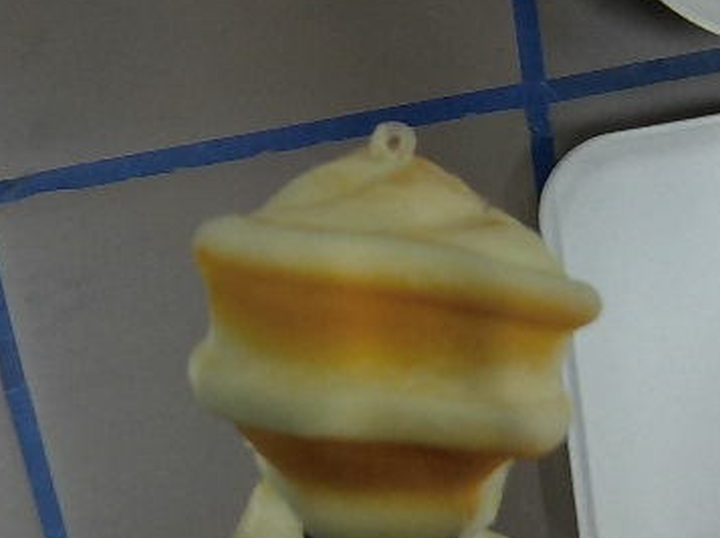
From where this photo was taken, how far away is the spot at (x=228, y=17)?
36.6 centimetres

how far apart the spot at (x=702, y=422) and the spot at (x=602, y=319)
7.2 centimetres

The spot at (x=515, y=67) — depth?
38.8 centimetres

Give the depth of the spot at (x=602, y=319) relative to the camera.
42.3 centimetres

